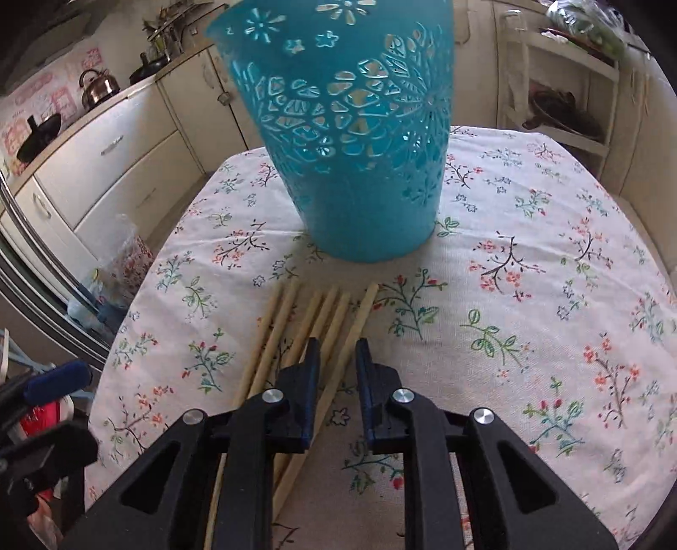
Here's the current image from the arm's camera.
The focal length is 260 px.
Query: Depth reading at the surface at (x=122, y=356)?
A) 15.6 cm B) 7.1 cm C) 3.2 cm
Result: A
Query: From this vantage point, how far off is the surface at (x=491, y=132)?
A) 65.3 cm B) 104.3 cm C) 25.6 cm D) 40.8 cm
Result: C
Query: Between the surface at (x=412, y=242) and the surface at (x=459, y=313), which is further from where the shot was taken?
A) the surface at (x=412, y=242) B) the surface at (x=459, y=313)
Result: A
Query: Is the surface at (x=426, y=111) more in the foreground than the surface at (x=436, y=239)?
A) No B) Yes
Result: B
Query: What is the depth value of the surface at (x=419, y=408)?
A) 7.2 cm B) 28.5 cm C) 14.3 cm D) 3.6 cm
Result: A
